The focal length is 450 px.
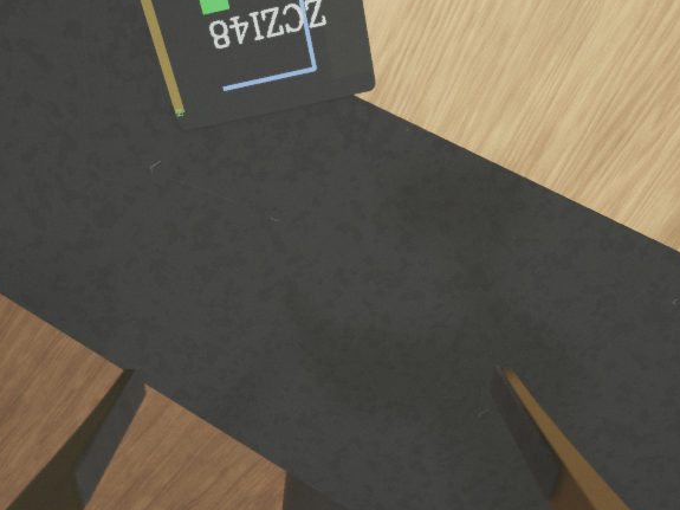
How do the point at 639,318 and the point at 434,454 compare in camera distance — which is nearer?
the point at 639,318

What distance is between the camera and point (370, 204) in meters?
0.210

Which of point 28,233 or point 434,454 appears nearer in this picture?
point 28,233

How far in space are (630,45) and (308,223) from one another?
0.506 feet

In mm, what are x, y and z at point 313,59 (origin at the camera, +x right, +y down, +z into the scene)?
(-11, -80, 187)

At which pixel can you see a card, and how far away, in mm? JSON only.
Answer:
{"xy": [259, 42], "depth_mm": 184}

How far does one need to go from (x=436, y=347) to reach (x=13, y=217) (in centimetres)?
21.5

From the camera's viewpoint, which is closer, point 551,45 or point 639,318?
point 551,45

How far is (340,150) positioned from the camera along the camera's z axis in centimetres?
20.1

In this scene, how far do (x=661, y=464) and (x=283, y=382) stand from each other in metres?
0.226

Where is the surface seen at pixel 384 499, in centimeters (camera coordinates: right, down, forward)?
(2.7, 14.7, 27.4)

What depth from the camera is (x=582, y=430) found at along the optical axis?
25.9 cm

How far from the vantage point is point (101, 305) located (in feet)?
0.737

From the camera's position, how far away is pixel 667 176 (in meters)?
0.209

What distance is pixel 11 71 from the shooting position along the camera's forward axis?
0.611 feet

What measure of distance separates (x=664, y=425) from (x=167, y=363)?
277mm

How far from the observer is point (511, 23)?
0.185m

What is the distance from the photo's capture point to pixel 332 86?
191 millimetres
